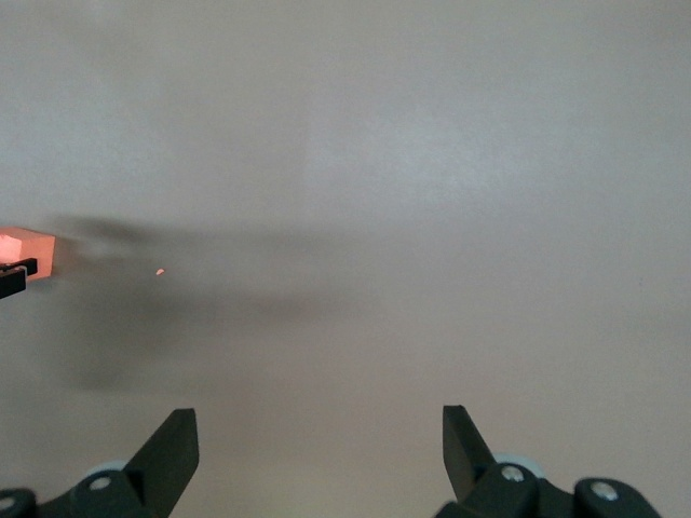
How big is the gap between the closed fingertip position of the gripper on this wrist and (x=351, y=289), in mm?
427

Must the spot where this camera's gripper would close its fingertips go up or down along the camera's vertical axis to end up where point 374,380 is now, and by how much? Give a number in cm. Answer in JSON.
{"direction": "down", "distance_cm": 11.6}

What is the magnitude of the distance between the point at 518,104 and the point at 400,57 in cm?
16.5

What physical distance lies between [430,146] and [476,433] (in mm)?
477

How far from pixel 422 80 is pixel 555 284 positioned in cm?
33.0

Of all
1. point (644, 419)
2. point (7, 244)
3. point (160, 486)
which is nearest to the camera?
point (160, 486)

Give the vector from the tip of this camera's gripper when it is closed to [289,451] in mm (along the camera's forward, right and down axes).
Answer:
(473, -79, 233)

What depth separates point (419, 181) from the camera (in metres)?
0.561

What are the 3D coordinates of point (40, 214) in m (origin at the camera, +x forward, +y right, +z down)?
(0.588, -0.437, -0.066)

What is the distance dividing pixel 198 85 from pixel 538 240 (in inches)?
19.76

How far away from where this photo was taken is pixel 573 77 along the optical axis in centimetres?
53.0

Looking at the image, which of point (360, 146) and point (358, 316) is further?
point (358, 316)

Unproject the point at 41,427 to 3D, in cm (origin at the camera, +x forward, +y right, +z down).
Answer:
(64.5, -47.8, 26.1)

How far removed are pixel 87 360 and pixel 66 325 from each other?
62mm

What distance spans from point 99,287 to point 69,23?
0.356m

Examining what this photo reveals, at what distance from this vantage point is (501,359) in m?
0.598

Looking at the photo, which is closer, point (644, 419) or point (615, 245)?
point (615, 245)

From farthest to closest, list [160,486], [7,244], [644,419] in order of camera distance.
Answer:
[644,419] → [7,244] → [160,486]

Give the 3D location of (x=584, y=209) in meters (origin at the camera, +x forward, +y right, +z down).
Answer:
(0.558, 0.318, -0.068)

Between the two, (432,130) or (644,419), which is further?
(644,419)

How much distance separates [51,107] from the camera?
0.563m

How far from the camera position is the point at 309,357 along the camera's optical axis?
610mm

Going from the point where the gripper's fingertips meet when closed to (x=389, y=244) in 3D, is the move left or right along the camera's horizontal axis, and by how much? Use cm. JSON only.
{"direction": "right", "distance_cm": 6.7}

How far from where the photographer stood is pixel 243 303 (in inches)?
23.62

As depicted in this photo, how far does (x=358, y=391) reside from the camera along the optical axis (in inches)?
24.23

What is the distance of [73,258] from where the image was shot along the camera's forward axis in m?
0.598

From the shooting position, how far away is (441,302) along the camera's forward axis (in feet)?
1.928
